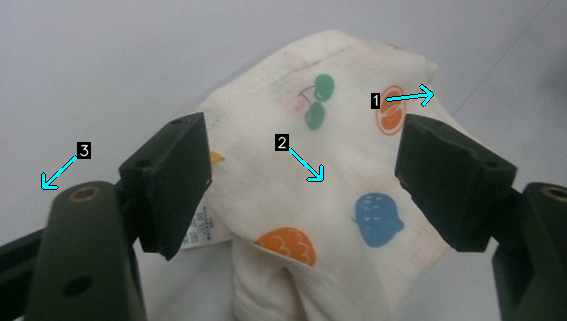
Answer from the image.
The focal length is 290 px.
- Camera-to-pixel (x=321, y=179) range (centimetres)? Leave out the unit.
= 13.8
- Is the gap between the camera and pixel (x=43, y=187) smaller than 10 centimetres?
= no
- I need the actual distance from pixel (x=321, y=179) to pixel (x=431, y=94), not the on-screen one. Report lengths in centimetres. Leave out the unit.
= 10.7
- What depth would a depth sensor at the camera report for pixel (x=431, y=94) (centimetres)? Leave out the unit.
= 18.9
